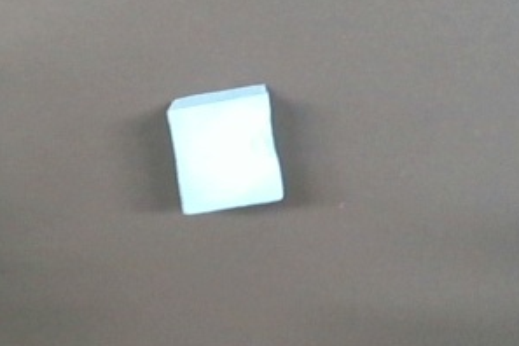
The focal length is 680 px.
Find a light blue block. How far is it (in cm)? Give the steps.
Position in the image: (229, 168)
Edges: (175, 157), (274, 142)
Size in pixels = √((274 - 175)² + (157 - 142)²) = 100 px
Physical size ≈ 5.6 cm
Distance from the camera = focal length × physical size / size in pixels = 680 × 5.6 / 100 = 38.1 cm
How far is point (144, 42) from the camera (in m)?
0.427
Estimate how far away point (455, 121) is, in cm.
43.2
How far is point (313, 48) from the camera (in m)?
0.425
